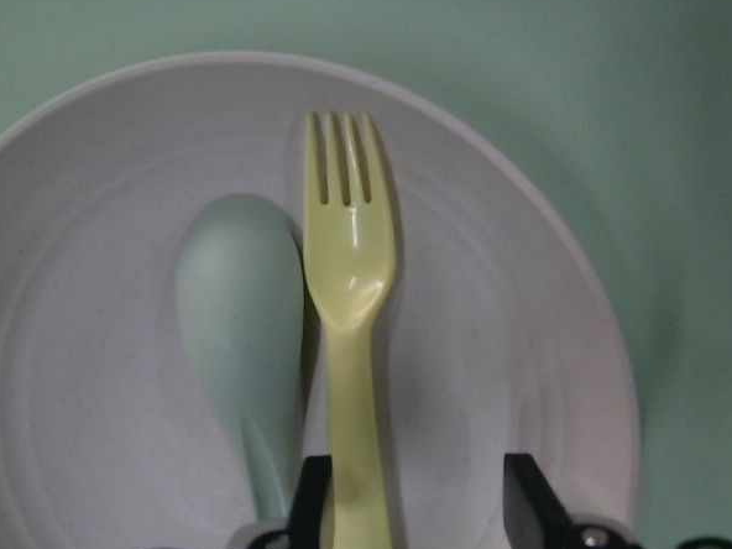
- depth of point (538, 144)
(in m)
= 0.161
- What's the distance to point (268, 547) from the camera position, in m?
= 0.110
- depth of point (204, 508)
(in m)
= 0.173
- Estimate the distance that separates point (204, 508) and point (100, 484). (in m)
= 0.033
